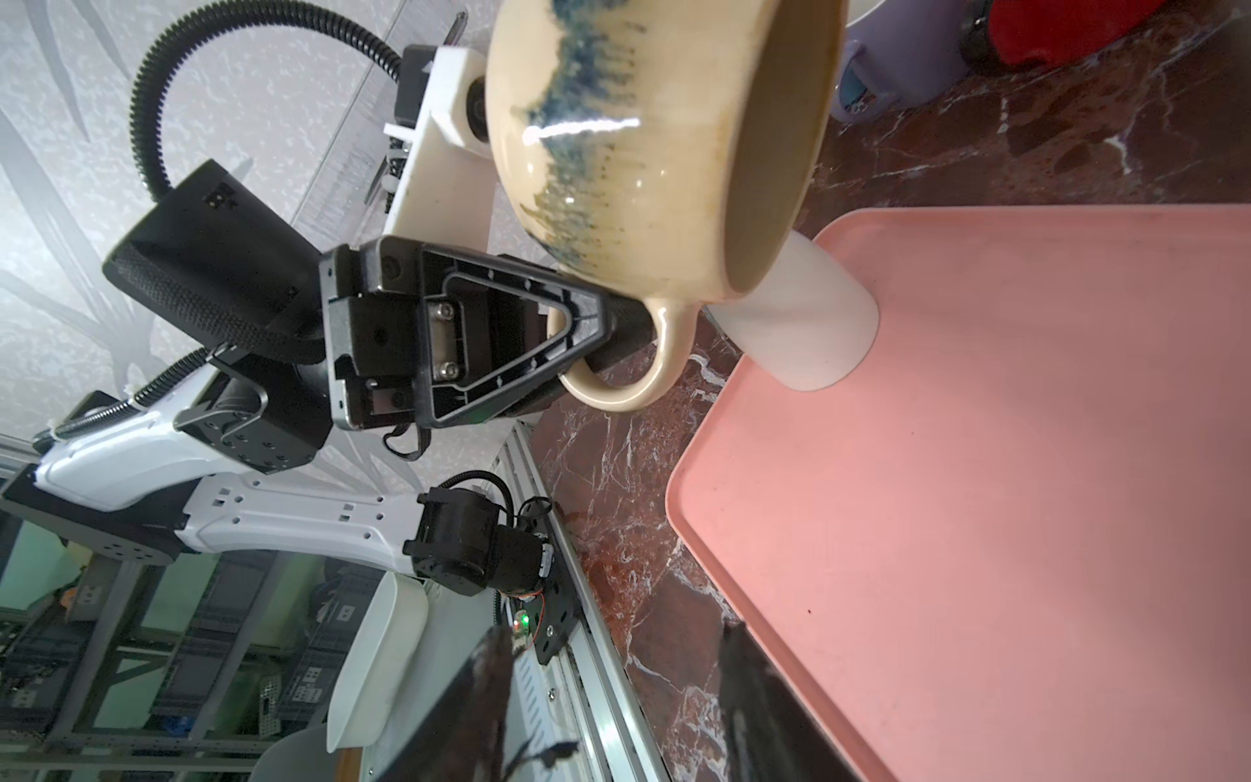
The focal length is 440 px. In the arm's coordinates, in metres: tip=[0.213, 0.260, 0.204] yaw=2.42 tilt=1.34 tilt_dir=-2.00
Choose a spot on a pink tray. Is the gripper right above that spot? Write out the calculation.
Pink tray: pixel (966, 530)
Where the gripper would land: (971, 735)
Gap right in the image ~ 0.034 m
Gap up in the image ~ 0.072 m
Image right, in the arm's axes = (cos(yaw), sin(yaw)) = (cos(2.42), sin(2.42)) = (-0.751, 0.661)
Image up, in the arm's axes = (-sin(yaw), cos(yaw)) = (-0.661, -0.751)
Move = gap right * image right + gap up * image up = 0.034 * (-0.751, 0.661) + 0.072 * (-0.661, -0.751) = (-0.073, -0.032) m
New position = tip + move = (0.213, 0.260) + (-0.073, -0.032) = (0.140, 0.228) m
Length of the move = sqrt((-0.073)**2 + (-0.032)**2) = 0.080 m
Lined up (within 0.02 m)? 0.080 >= 0.02, so no
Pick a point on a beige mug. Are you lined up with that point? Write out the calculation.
Beige mug: pixel (657, 107)
Where the gripper would land: (971, 735)
Gap right in the image ~ 0.062 m, ignoring height (the point only appears left of the landing spot because of the viewpoint)
Gap up in the image ~ 0.079 m
Image right, in the arm's axes = (cos(yaw), sin(yaw)) = (cos(2.42), sin(2.42)) = (-0.751, 0.661)
Image up, in the arm's axes = (-sin(yaw), cos(yaw)) = (-0.661, -0.751)
Move = gap right * image right + gap up * image up = 0.062 * (-0.751, 0.661) + 0.079 * (-0.661, -0.751) = (-0.099, -0.018) m
New position = tip + move = (0.213, 0.260) + (-0.099, -0.018) = (0.114, 0.242) m
Length of the move = sqrt((-0.099)**2 + (-0.018)**2) = 0.101 m
Lined up (within 0.02 m)? 0.101 >= 0.02, so no
